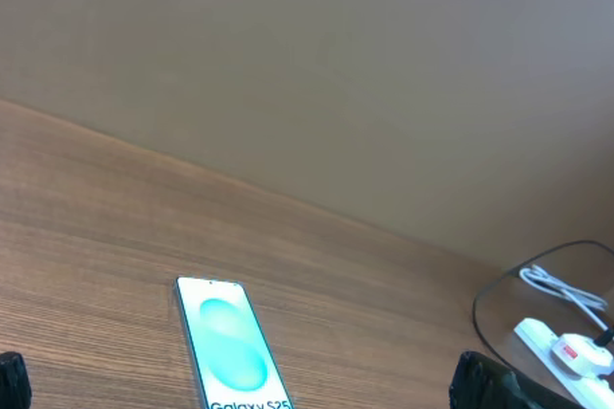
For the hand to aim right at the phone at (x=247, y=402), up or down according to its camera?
down
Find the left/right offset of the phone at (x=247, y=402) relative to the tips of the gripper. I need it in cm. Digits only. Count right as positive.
0.3
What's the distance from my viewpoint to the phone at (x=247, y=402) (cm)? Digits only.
31.0
